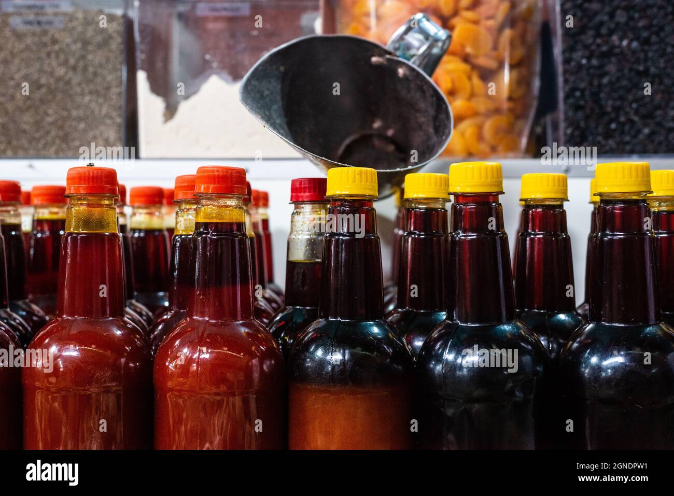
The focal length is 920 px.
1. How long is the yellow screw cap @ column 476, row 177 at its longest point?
~31mm
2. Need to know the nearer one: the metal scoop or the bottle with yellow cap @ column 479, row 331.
the bottle with yellow cap
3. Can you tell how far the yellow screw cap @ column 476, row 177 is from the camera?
~528mm
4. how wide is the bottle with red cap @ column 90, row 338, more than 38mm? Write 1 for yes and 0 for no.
1
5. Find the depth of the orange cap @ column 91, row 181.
~537mm
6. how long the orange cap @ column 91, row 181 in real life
~30mm
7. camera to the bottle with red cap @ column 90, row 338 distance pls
~529mm
